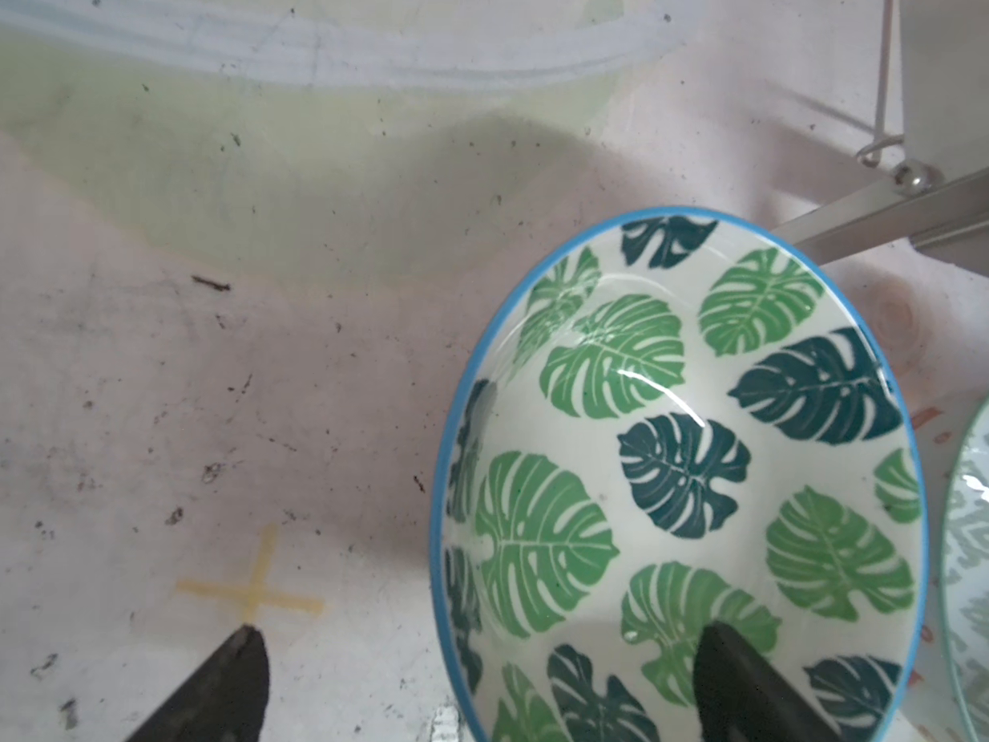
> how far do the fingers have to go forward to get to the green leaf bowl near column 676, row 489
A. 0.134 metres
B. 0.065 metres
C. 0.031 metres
B
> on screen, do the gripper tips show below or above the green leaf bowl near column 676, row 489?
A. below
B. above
A
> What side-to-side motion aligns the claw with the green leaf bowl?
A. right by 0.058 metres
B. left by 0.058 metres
A
